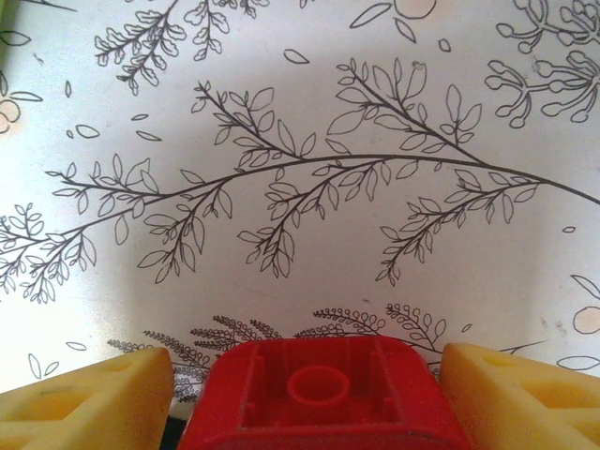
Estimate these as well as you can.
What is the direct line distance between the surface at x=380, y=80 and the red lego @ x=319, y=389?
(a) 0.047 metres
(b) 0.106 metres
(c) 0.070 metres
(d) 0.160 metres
(c) 0.070 metres
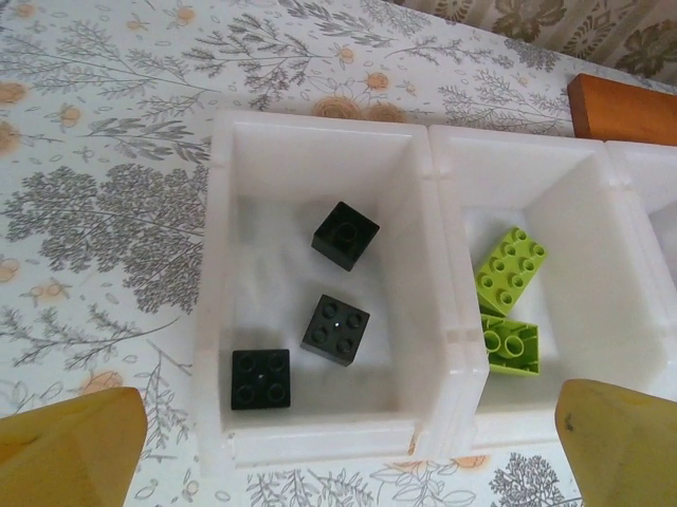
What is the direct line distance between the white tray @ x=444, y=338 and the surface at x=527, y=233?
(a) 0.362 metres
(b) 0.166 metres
(b) 0.166 metres
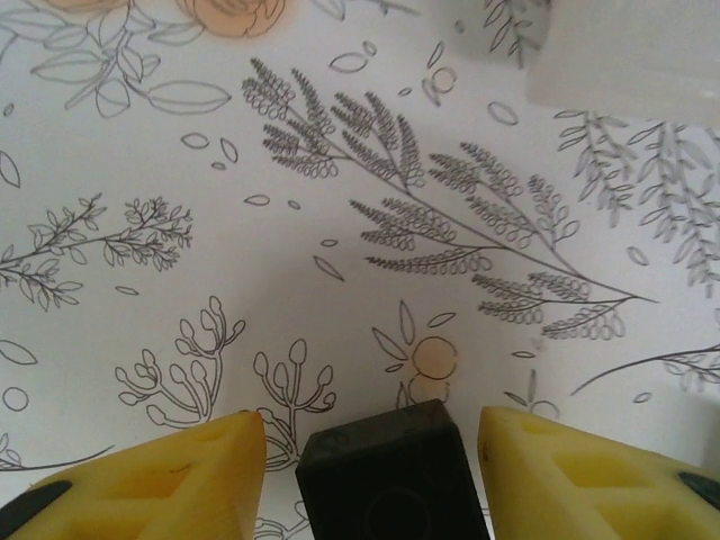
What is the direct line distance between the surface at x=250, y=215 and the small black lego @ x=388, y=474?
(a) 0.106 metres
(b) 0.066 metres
(b) 0.066 metres
